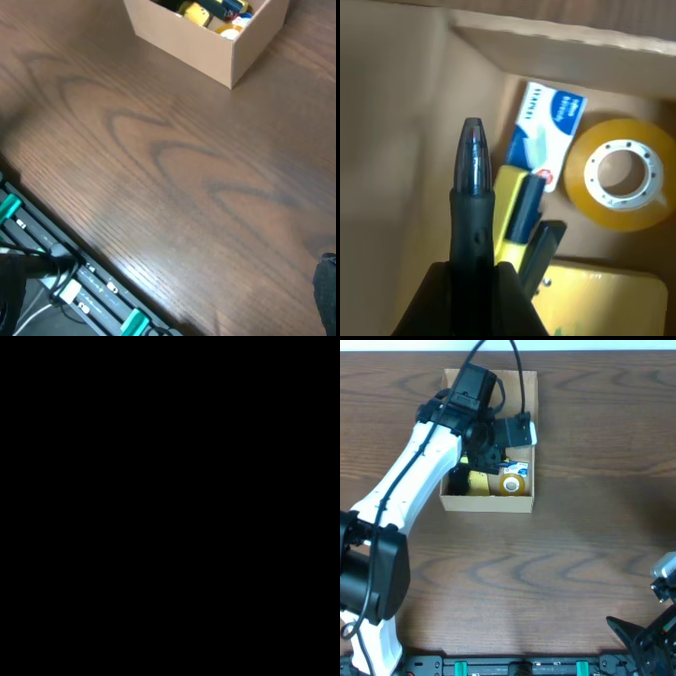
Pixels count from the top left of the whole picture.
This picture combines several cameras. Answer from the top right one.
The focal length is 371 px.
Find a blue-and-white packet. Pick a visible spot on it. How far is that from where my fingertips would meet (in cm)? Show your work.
Where the fingertips would meet: at (466, 282), depth: about 9.5 cm
Blue-and-white packet: at (549, 126), depth: about 18.6 cm
Forward = object depth - fingertip depth = 18.6 - 9.5 = 9.1 cm
Right of the fingertips: about 4.1 cm
Down from the fingertips: about -4.6 cm
Distance = sqrt(forward^2 + right^2 + down^2) = sqrt(9.1^2 + 4.1^2 + (-4.6)^2) = 11.0 cm
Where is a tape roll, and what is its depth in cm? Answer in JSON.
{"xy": [632, 170], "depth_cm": 18.5}
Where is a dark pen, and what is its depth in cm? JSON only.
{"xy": [472, 203], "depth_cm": 8.1}
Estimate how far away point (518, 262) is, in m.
0.174
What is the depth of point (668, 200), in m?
0.178
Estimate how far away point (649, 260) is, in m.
0.190
